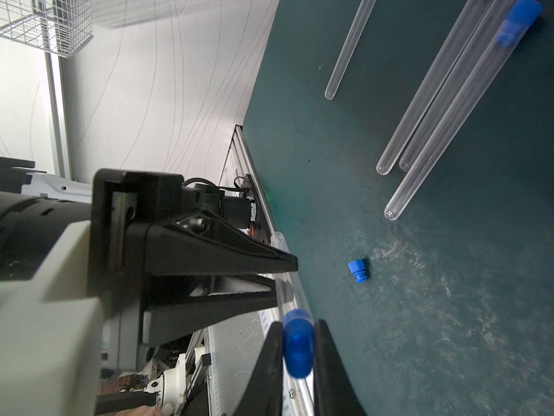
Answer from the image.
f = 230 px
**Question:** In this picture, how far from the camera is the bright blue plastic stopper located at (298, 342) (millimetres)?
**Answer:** 82 mm

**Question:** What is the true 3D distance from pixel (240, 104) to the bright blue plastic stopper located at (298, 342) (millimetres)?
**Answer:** 647 mm

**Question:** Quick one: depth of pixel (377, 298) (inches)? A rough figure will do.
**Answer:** 9 in

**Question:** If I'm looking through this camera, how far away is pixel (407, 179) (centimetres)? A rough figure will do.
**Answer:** 20 cm

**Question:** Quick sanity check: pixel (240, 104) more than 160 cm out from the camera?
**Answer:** No

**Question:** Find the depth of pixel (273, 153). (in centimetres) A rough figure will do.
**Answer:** 46 cm

